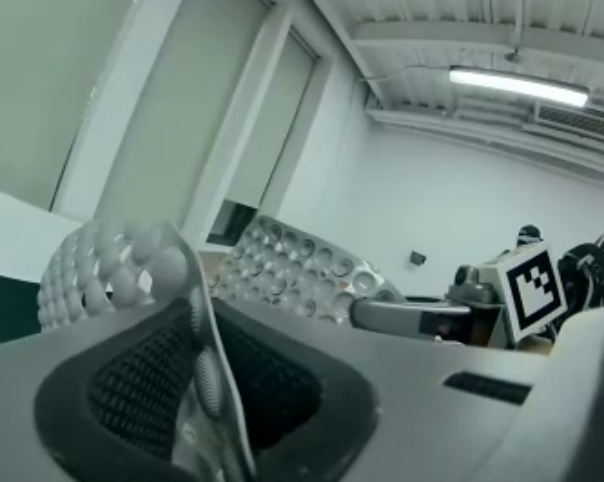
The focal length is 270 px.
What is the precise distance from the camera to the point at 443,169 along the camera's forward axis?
11.675 feet

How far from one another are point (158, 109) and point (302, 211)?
76.64 inches

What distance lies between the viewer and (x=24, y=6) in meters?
0.503

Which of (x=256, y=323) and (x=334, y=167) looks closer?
(x=256, y=323)

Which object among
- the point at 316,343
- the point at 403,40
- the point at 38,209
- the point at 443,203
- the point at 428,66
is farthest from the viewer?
the point at 443,203

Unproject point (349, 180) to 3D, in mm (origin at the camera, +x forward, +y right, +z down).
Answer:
(3829, 656, -793)

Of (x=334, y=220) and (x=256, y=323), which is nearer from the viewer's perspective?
(x=256, y=323)

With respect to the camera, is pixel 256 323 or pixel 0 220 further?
pixel 0 220

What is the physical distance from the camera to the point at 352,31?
2.287 metres

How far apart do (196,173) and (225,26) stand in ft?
3.844

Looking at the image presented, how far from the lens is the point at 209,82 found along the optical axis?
1.666 metres

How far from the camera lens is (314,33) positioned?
85.54 inches

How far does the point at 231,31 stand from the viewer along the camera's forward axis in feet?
5.286

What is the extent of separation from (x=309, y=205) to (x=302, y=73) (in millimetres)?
1438

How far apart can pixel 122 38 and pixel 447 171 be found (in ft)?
12.482

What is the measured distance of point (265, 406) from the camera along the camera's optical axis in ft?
0.298

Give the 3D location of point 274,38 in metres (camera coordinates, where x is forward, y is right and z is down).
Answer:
(1.792, -0.105, -1.550)

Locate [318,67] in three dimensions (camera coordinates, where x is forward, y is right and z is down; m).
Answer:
(2.602, 0.283, -1.768)

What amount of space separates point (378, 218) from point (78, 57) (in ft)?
12.145

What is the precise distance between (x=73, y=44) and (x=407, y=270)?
4.030 m

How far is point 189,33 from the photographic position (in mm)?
1355

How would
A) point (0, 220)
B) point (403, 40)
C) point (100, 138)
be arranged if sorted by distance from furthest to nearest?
point (403, 40) → point (100, 138) → point (0, 220)

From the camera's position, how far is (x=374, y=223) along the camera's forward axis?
3.852 metres
